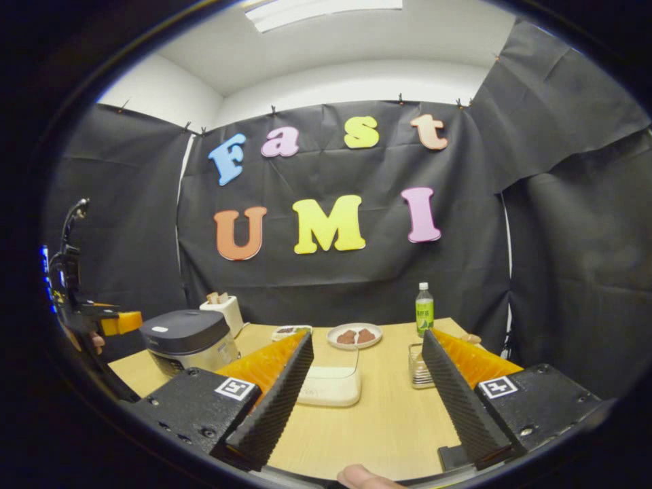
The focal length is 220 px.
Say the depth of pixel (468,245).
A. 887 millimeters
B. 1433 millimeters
A
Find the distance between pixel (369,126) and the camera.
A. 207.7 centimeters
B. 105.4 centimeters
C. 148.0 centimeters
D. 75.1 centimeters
B
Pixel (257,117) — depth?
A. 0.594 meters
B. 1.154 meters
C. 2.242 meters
B
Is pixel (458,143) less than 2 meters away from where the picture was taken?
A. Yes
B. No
A
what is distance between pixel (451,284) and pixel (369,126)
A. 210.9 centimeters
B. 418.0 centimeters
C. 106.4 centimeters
C
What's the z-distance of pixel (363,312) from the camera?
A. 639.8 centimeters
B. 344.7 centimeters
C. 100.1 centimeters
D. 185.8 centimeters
C
